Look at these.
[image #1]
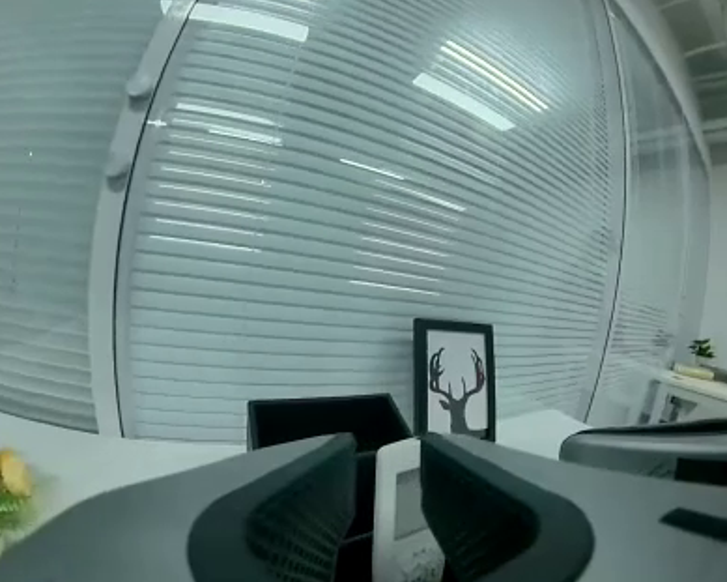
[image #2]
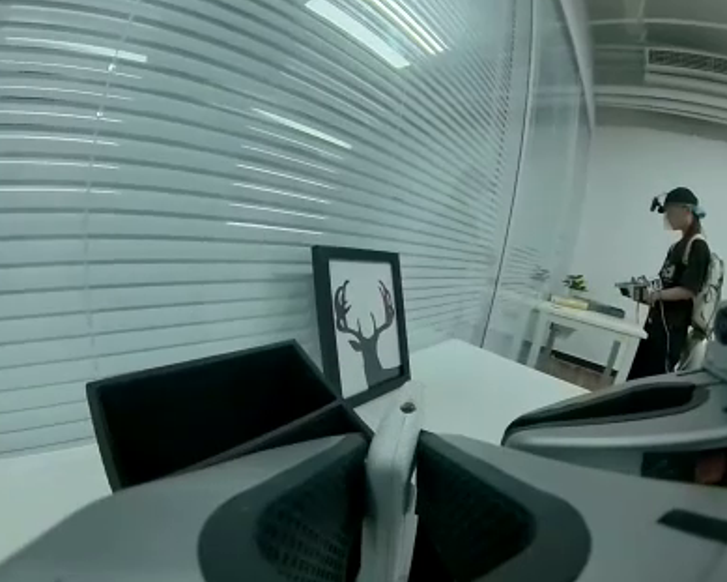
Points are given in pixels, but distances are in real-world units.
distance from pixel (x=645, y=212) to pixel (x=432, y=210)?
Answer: Approximately 293.1 cm.
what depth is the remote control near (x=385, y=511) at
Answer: Approximately 8.5 cm.
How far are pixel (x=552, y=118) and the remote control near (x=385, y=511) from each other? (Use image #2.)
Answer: Approximately 149.4 cm.
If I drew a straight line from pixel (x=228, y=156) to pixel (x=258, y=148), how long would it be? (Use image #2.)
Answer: Approximately 3.6 cm.
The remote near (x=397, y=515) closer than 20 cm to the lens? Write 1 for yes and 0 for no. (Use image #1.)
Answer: 1
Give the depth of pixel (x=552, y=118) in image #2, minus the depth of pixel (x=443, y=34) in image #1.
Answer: 59.7 cm.
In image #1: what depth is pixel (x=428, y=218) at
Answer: Approximately 42.7 cm.
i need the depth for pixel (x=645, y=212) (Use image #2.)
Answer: Approximately 189.8 cm.
